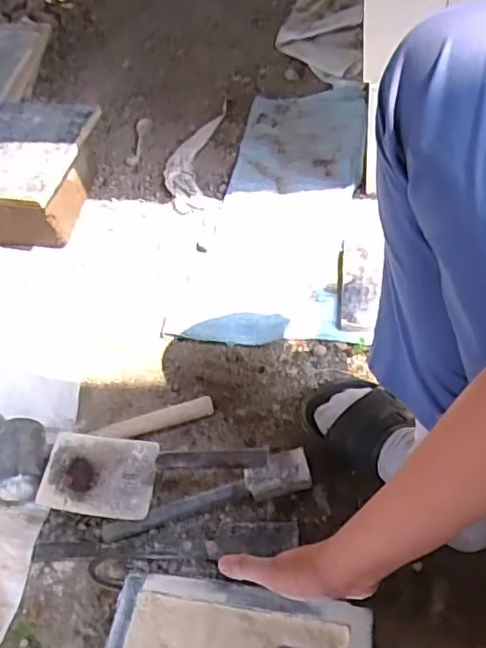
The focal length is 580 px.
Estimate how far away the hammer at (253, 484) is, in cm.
71.3
